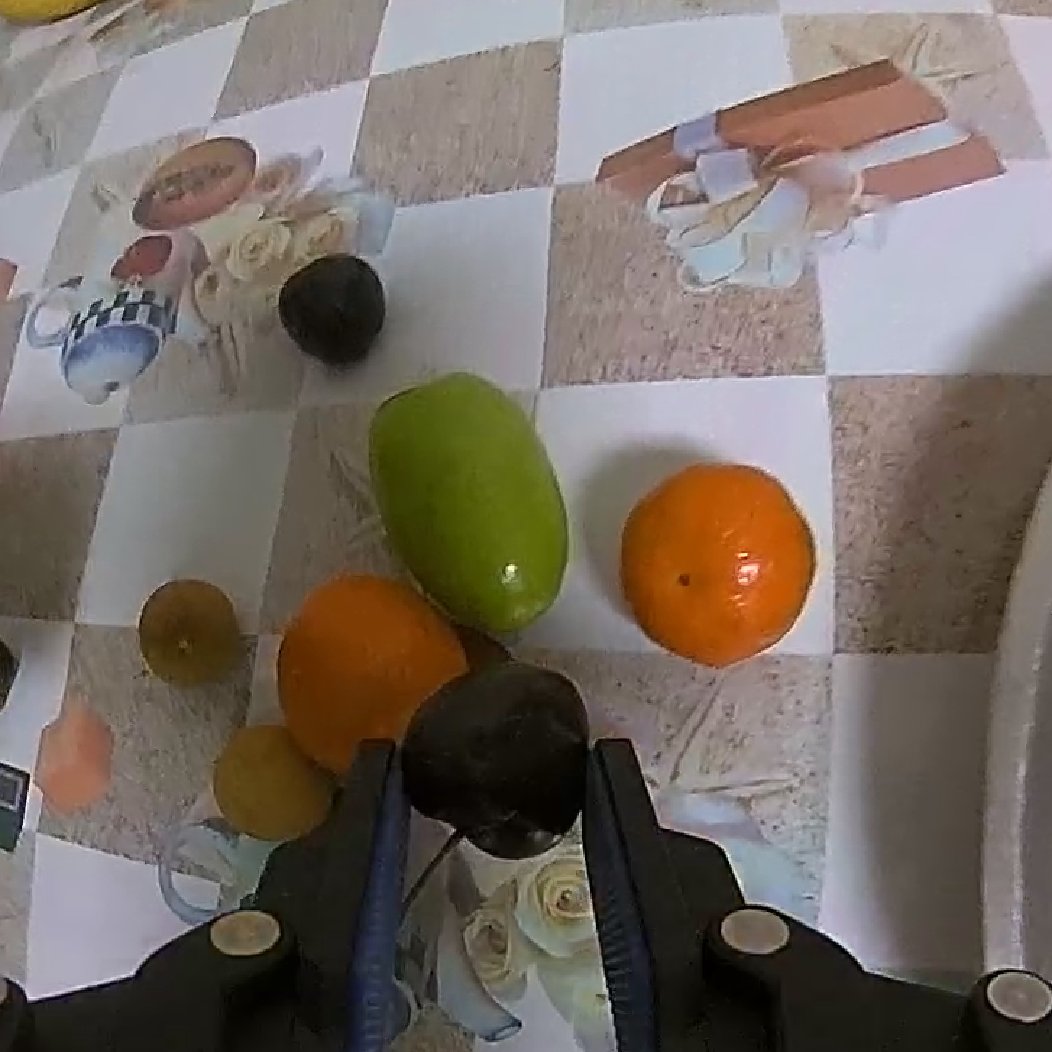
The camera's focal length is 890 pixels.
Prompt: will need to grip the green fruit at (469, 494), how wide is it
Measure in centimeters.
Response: 3.5 cm

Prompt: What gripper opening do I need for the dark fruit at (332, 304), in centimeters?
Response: 2.7 cm

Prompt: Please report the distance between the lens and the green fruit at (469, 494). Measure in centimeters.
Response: 16.7 cm

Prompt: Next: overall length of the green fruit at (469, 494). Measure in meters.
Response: 0.052 m

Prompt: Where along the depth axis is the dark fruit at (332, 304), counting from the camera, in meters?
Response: 0.212 m

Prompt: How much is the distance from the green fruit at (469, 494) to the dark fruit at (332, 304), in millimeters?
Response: 75 mm

